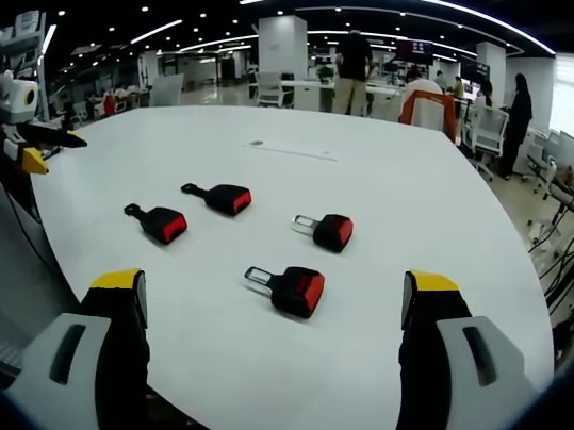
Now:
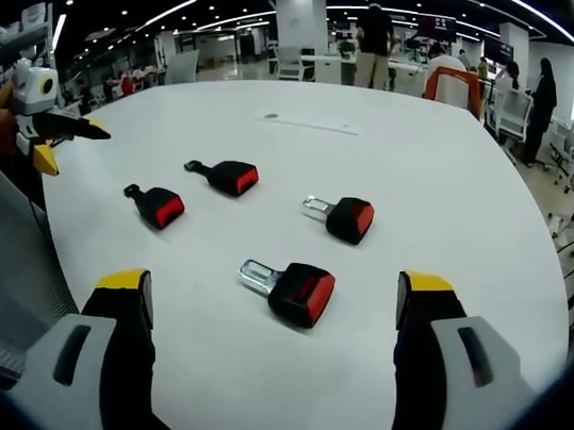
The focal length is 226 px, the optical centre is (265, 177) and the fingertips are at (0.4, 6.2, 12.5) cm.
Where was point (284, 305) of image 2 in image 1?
[285, 300]
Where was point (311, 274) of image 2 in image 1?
[305, 274]
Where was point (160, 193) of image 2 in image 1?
[163, 212]
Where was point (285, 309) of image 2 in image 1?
[286, 303]
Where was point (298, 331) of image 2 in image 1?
[297, 321]
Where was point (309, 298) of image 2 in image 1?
[306, 292]
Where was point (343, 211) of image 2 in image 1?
[327, 225]
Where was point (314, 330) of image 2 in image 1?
[311, 319]
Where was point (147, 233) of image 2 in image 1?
[153, 248]
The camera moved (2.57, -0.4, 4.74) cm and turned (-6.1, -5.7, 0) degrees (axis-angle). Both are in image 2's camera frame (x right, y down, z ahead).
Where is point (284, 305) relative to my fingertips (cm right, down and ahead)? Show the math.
Match in image 1: (285, 300)
Lens distortion: large, but it mostly cancels out here
Corrected for the turn = (285, 300) rotated by (6.1, 5.7, 0) degrees = (306, 272)
Disparity in y = 272 − 305 = -33 px
Pixels from centre = 272 − 177 = 95 px
Depth = (focal length × move down − pixels from centre × move ahead) / disparity = (226 × (-0.4) − 95 × 4.74) / (-33) = (-90.4 − 450.3) / (-33) = -540.7 / (-33) = 16.4 cm
Right of the camera ≈ 1.6 cm
Down from the camera ≈ 10.6 cm
From the fingertips = (right, down, depth) − fingertips = (1.6, 10.6, 16.4) − (0.4, 6.2, 12.5) = (1.2, 4.4, 3.9) cm
Between the fingers? no
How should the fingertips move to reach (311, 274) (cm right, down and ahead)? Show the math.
Match in image 1: (305, 274)
Lens distortion: too large to triangulate
Depth ≈ 18.0 cm
Right of the camera ≈ 4.0 cm
Down from the camera ≈ 8.4 cm
From the fingertips = (right, down, depth) − fingertips = (4.0, 8.4, 18.0) − (0.4, 6.2, 12.5) = (3.6, 2.2, 5.5) cm
Between the fingers? no
